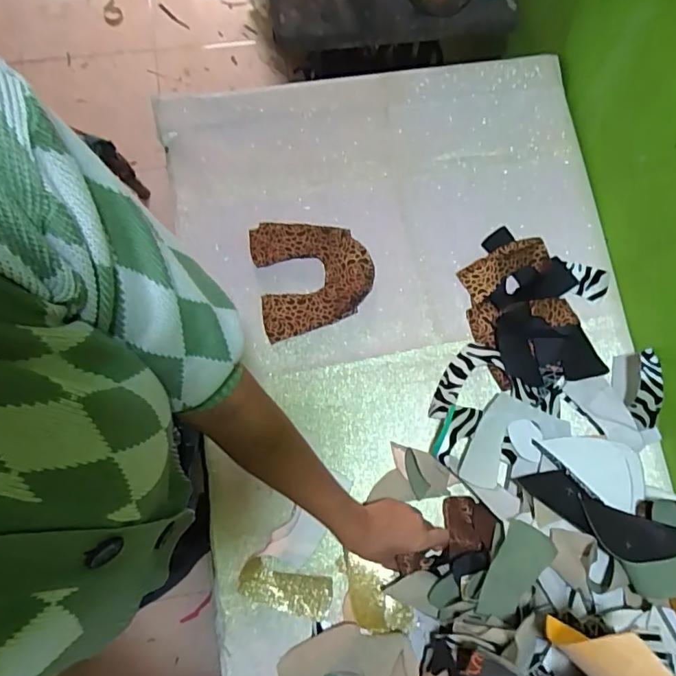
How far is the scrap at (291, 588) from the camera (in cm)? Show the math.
Edges: (239, 574), (331, 602)
Real size ≈ 11.8 cm
Size in pixels = √((331 - 239)² + (602 - 574)²) = 96 px
Focal length ≈ 500 px
Depth = focal length · real size / size in pixels = 500 · 11.8 / 96 = 61.5 cm
